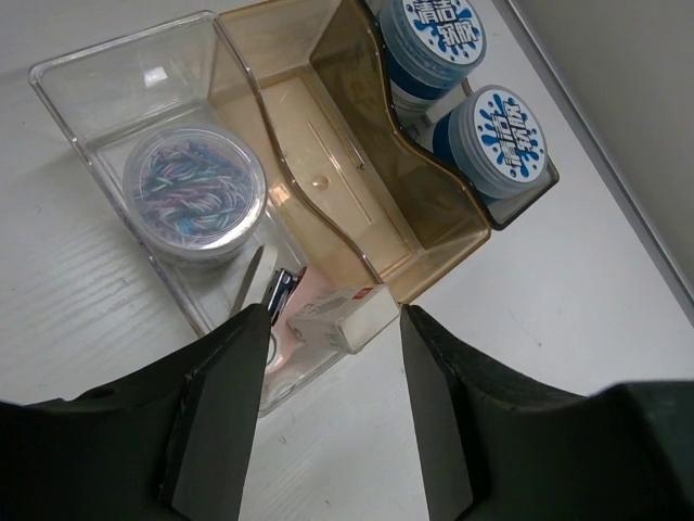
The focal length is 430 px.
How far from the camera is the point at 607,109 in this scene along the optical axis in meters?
0.422

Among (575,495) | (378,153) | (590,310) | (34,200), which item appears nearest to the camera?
(575,495)

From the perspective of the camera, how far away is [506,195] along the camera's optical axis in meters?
0.243

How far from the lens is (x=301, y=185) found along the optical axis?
0.859ft

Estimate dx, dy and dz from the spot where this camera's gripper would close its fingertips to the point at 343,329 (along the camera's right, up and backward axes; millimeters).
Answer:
(3, -9, -20)

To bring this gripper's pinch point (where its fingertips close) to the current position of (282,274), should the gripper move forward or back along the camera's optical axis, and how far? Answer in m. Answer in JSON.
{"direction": "forward", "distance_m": 0.068}

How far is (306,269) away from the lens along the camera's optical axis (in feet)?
0.757

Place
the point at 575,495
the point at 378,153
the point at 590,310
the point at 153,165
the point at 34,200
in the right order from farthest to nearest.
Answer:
the point at 590,310 → the point at 378,153 → the point at 34,200 → the point at 153,165 → the point at 575,495

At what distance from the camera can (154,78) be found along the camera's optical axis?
0.215 metres

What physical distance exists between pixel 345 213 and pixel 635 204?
1.129 feet

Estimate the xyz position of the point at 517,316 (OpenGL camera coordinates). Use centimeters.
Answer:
(12.7, -3.8, -32.1)

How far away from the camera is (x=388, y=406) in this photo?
26.1 cm

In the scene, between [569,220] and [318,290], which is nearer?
[318,290]

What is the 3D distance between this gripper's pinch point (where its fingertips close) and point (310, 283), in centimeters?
8.0

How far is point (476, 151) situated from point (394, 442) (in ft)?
0.580

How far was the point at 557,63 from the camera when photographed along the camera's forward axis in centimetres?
42.6

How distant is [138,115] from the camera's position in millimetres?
229

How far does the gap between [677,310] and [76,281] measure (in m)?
0.502

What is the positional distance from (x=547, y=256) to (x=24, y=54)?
0.366 meters

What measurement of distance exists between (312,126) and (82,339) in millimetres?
177

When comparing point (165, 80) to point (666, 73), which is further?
point (666, 73)

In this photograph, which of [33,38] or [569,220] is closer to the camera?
[33,38]

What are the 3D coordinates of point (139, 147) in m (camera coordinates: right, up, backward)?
(-0.089, 0.050, -0.178)

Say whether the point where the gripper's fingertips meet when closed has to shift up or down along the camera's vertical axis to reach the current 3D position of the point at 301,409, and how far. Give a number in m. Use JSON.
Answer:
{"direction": "down", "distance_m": 0.064}

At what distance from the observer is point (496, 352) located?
0.305m

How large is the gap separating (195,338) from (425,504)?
172 mm

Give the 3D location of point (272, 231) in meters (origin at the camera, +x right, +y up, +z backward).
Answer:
(-0.045, 0.020, -0.247)
